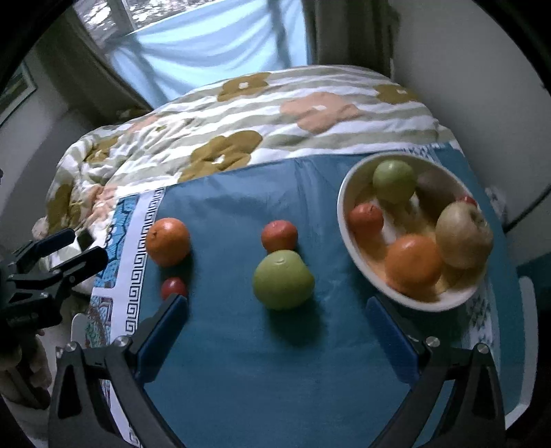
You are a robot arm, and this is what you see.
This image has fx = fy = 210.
Compare the depth of the small red tomato at (174, 288) and the flowered quilt at (276, 114). Which is farther?
It would be the flowered quilt.
what depth is the small tangerine at (279, 236) at
Use inches.
Maybe 8.2 inches.
Determine whether the green apple at (283, 280) is positioned farther from the camera than the white bowl at (344, 221). Write 1 for yes and 0 for no.
0
Determine whether pixel (205, 243) is located at a distance greater than 21 inches from the camera. Write 1 for yes and 0 for no.
0
If I'm looking through this camera, how far away is pixel (232, 405)? Use inches.
6.2 inches, roughly.
I'd like the distance from the camera to pixel (200, 85). Use inches.
44.2 inches, roughly.
